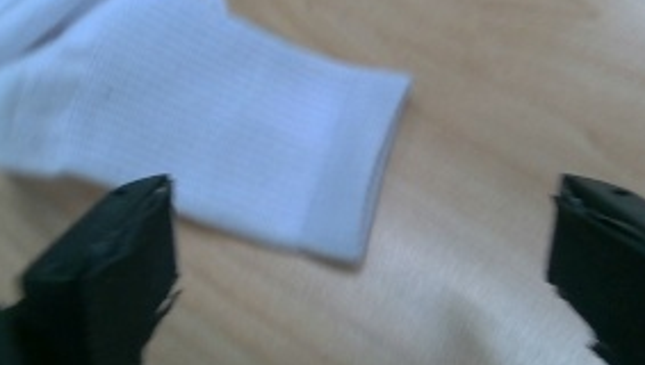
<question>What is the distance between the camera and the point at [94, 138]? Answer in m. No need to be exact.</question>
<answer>0.18 m.</answer>
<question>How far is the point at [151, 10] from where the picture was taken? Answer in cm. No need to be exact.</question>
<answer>19 cm.</answer>
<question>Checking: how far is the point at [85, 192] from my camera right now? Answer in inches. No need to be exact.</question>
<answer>7 in.</answer>
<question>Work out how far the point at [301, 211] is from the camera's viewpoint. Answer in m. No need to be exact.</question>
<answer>0.17 m.</answer>
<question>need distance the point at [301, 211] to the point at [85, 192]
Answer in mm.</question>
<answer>80 mm.</answer>
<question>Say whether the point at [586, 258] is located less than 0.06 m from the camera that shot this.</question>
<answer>No.</answer>
